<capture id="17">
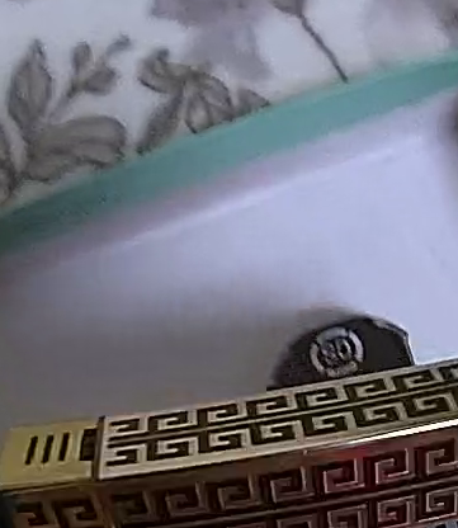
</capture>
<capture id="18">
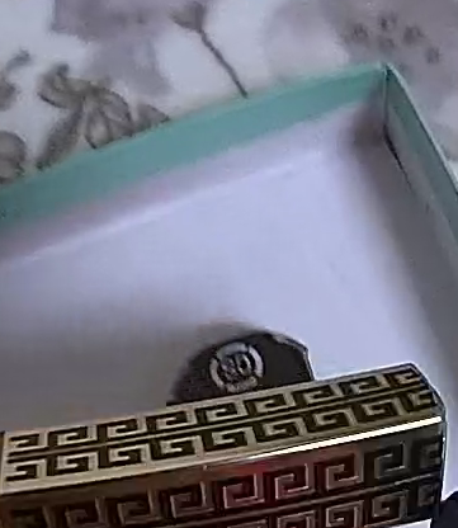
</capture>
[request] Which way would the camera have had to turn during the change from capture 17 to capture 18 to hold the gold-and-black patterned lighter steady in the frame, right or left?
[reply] left
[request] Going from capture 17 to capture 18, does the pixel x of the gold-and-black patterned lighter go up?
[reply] no
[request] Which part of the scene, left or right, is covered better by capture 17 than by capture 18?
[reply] left
